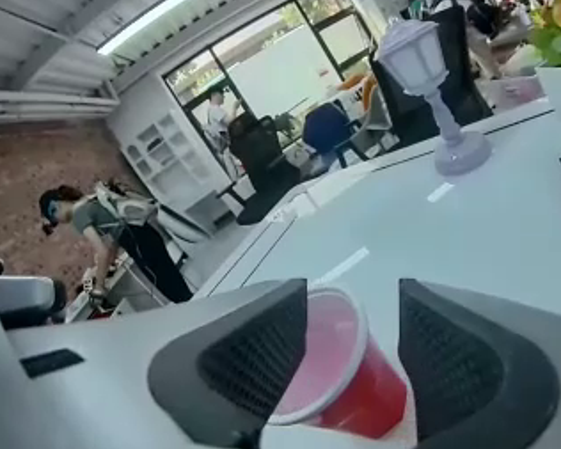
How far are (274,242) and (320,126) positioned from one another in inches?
72.65

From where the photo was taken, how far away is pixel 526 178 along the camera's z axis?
0.582 ft

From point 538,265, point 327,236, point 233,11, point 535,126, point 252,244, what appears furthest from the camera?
point 233,11

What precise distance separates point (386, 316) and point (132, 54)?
4398mm

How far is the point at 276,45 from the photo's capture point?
10.713ft

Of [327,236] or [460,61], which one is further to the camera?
[460,61]

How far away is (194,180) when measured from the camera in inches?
156.38

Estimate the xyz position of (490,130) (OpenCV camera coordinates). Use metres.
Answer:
(0.271, -0.111, 0.262)

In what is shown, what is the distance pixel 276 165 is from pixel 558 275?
2164 mm

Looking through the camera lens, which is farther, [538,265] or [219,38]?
[219,38]

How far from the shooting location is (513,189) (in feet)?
0.600

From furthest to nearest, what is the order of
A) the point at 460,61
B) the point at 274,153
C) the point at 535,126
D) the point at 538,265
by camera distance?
the point at 274,153
the point at 460,61
the point at 535,126
the point at 538,265

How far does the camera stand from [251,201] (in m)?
2.344

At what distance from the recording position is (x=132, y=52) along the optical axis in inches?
123.88

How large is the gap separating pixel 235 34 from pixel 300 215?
3911mm

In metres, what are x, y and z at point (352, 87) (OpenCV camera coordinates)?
(0.809, -1.601, 2.794)

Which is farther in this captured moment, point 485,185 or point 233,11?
point 233,11

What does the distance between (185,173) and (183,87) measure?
1233mm

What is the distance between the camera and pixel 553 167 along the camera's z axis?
15.8cm

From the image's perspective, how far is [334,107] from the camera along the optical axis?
6.546ft

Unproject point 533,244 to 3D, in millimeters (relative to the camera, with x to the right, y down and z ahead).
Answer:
(174, 26, 141)

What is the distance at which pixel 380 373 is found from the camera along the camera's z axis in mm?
121

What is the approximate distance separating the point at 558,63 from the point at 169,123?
4227 mm
